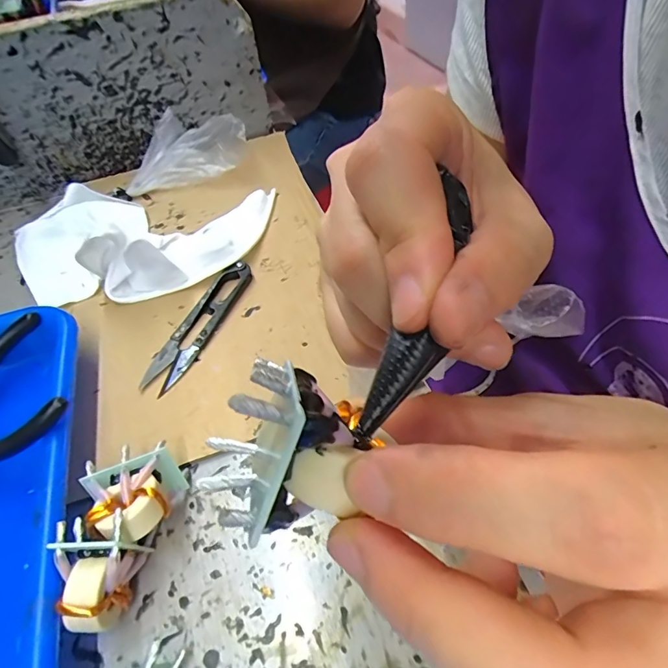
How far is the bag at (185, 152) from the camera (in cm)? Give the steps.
Edges: (137, 169), (246, 143)
Real span: about 9.7 cm
Span in the image = sqrt((246 - 137)^2 + (169 - 143)^2) = 112 px
Focal length: about 440 px
Distance = focal length * real span / span in the image = 440 * 9.7 / 112 = 38.1 cm
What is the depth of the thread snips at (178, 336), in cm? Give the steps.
Edges: (245, 262), (142, 391)
Real span: about 10.3 cm
Span in the image = sqrt((245 - 142)^2 + (391 - 262)^2) = 165 px
Distance = focal length * real span / span in the image = 440 * 10.3 / 165 = 27.5 cm
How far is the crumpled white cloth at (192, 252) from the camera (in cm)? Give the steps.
Edges: (76, 260), (274, 203)
Real span: about 14.2 cm
Span in the image = sqrt((274 - 76)^2 + (260 - 203)^2) = 206 px
Distance = focal length * real span / span in the image = 440 * 14.2 / 206 = 30.3 cm
